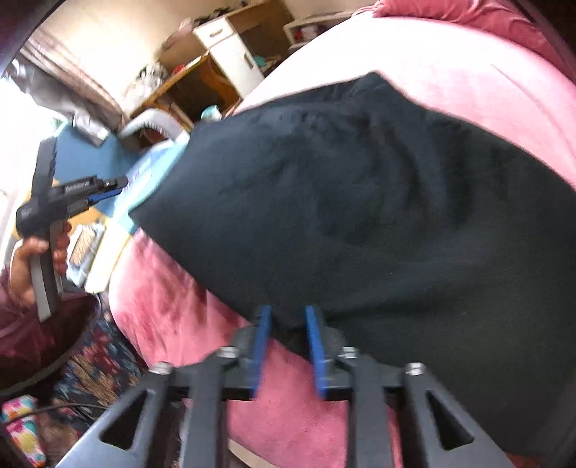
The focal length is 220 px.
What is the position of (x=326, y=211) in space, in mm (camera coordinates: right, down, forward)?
(28, -27, 155)

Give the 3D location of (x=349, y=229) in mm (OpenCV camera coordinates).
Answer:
(43, -13, 146)

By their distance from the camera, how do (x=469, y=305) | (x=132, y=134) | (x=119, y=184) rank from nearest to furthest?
(x=469, y=305) → (x=119, y=184) → (x=132, y=134)

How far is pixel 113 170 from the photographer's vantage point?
2.637 feet

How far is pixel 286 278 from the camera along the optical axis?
147 mm

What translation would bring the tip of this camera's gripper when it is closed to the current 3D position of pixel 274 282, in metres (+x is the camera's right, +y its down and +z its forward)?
(-0.010, -0.014, 0.018)

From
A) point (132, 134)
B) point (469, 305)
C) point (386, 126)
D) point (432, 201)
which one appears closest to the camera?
point (469, 305)

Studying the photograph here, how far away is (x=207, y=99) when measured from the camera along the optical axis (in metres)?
1.115

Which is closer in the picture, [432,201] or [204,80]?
[432,201]

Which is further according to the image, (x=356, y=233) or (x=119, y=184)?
(x=119, y=184)

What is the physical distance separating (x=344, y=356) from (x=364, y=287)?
2.49 inches

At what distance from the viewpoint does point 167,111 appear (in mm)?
905

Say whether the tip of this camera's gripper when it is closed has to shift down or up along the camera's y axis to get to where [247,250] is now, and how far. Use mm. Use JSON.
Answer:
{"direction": "up", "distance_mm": 36}

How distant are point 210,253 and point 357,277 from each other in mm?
111

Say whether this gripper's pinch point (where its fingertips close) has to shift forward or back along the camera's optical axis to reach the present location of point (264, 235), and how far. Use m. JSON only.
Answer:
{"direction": "forward", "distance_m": 0.032}

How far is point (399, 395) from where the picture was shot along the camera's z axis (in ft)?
0.191

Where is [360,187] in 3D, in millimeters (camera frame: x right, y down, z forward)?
(55, -46, 153)

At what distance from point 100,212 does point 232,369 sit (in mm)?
1206

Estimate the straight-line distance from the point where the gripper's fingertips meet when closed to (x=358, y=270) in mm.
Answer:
50

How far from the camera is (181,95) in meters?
1.070

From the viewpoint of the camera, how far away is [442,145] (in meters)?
0.141

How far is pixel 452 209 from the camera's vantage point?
0.398 ft

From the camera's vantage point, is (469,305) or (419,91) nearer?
(469,305)

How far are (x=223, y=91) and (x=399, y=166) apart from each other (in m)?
1.366

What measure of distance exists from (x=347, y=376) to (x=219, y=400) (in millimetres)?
43

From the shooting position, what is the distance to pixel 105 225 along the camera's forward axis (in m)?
0.714
